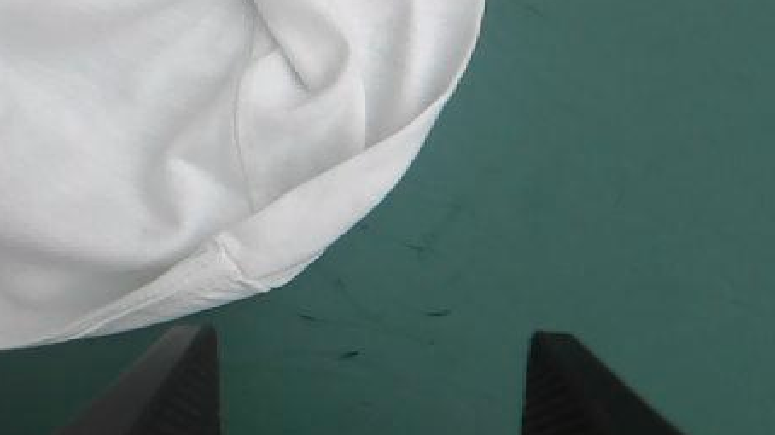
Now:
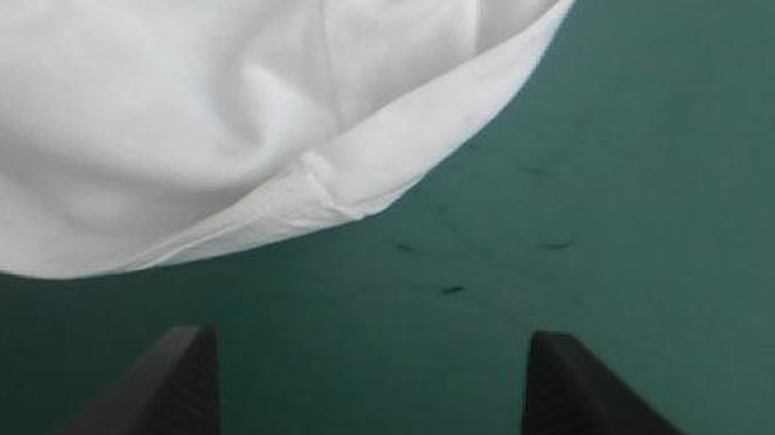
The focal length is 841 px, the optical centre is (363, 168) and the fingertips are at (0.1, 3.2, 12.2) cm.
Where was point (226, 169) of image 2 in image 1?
[150, 249]
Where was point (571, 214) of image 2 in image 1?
[449, 285]
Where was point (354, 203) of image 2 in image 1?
[260, 277]
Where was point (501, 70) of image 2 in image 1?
[384, 162]
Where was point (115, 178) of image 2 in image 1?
[52, 259]
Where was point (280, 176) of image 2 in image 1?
[197, 254]
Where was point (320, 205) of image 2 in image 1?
[231, 279]
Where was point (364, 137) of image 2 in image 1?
[268, 219]
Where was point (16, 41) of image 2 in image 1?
out of view
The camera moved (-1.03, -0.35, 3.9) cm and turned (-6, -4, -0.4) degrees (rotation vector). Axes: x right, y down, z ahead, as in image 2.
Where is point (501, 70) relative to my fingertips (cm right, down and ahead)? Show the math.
Match in image 1: (384, 162)
Lens distortion: small
Corrected for the turn = (384, 162) rotated by (6, 4, 0.4) degrees = (444, 74)
Parallax in x = 444 − 501 = -57 px
Pixels from centre = 444 − 363 = 81 px
Depth = (focal length × move right − pixels from centre × move ahead) ÷ parallax = (841 × (-1.03) − 81 × 3.9) ÷ (-57) = (-866.23 − 315.9) ÷ (-57) = -1182.13 ÷ (-57) = 20.7 cm
Right of the camera = (x − centre x) × depth ÷ focal length = (501 − 363) × 20.7 ÷ 841 = 3.4 cm
Down from the camera = (y − centre y) × depth ÷ focal length = (70 − 168) × 20.7 ÷ 841 = -2.4 cm
From the fingertips = (right, down, depth) − fingertips = (3.4, -2.4, 20.7) − (0.1, 3.2, 12.2) = (3.3, -5.6, 8.5) cm
Between the fingers? no
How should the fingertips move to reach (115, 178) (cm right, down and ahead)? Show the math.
Match in image 1: (52, 259)
Lens distortion: small, but the shift is too small to rely on once the turn is undone
Depth by eye ≈ 21.2 cm
Right of the camera = (x − centre x) × depth ÷ focal length = (115 − 363) × 21.2 ÷ 841 = -6.3 cm
Down from the camera = (y − centre y) × depth ÷ focal length = (178 − 168) × 21.2 ÷ 841 = 0.3 cm
From the fingertips = (right, down, depth) − fingertips = (-6.3, 0.3, 21.2) − (0.1, 3.2, 12.2) = (-6.4, -2.9, 9.0) cm
Between the fingers? no
